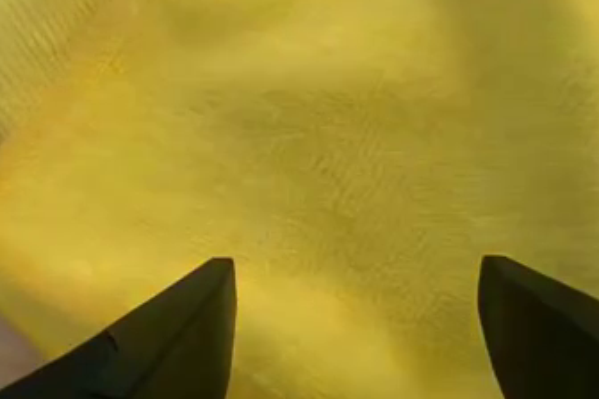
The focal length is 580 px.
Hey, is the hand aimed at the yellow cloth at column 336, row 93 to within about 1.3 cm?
No

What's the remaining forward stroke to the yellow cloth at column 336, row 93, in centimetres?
Approx. 6.0 cm.

